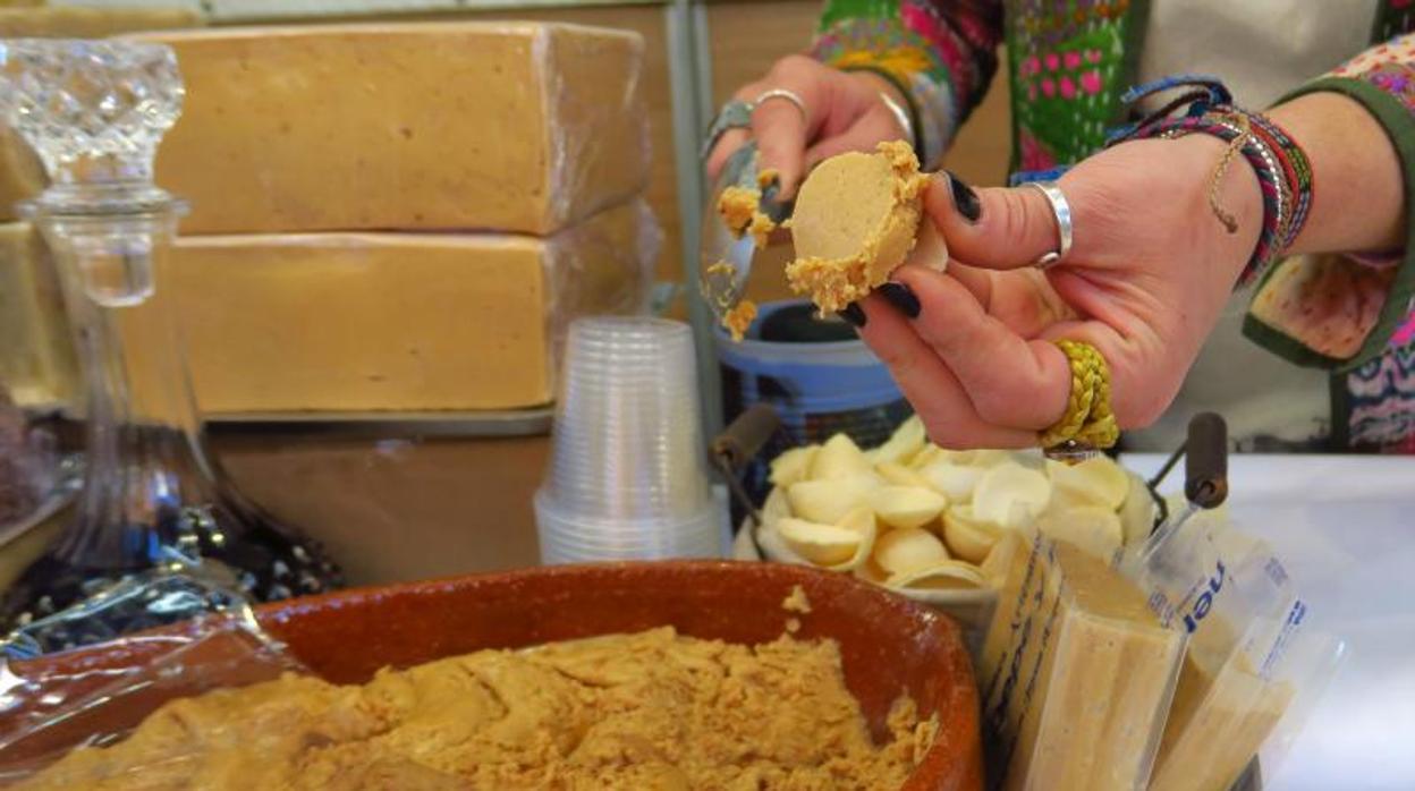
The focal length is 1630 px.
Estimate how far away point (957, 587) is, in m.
0.578
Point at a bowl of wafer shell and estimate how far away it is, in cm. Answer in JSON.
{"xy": [940, 512], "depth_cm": 63.0}
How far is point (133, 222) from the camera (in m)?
0.610
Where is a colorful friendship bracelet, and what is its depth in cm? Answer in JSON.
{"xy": [1239, 138], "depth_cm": 50.8}
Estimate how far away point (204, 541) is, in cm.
63.2
